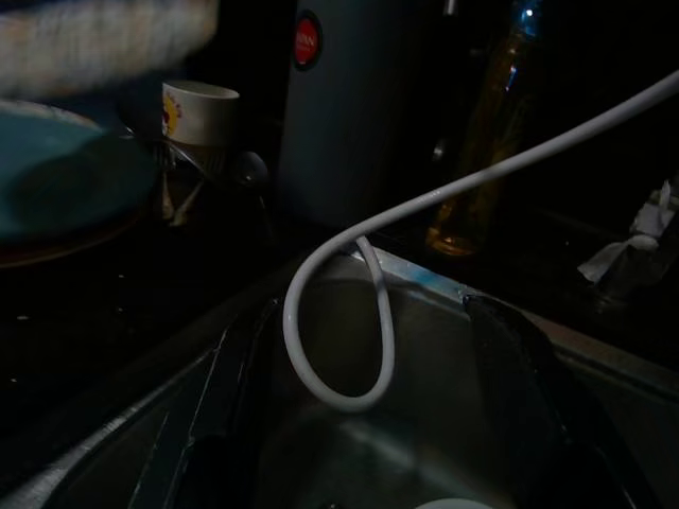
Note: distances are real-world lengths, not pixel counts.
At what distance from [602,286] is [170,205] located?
15.68 inches

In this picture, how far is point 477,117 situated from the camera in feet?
1.24

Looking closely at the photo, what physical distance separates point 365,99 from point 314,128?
0.175ft

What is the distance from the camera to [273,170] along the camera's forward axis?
0.53 metres

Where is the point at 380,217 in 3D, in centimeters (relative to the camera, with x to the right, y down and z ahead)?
(3.4, -2.4, 35.8)

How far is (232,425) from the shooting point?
0.219 ft

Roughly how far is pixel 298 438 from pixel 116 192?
28.8 cm

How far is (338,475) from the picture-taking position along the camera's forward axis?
42.6 centimetres

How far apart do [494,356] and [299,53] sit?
34.5 centimetres

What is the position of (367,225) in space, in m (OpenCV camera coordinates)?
(0.024, -0.018, 0.355)

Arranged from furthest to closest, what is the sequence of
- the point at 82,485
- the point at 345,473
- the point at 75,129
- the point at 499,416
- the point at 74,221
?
the point at 345,473 → the point at 75,129 → the point at 74,221 → the point at 82,485 → the point at 499,416

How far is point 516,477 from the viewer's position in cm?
7.7

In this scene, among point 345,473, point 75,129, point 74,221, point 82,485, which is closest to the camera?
point 82,485

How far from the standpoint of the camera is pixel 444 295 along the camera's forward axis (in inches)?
16.04

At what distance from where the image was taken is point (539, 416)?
0.07 metres

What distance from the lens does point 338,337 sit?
40.2 centimetres

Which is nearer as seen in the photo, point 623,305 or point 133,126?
point 623,305

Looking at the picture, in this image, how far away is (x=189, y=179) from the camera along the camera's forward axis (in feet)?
1.49

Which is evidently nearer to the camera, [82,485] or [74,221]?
[82,485]

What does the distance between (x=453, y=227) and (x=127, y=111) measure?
0.38 metres

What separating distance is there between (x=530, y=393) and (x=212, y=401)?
5.5cm

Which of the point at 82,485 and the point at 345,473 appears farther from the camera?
the point at 345,473

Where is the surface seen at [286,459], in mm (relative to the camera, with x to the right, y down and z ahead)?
(-50, 207, 412)
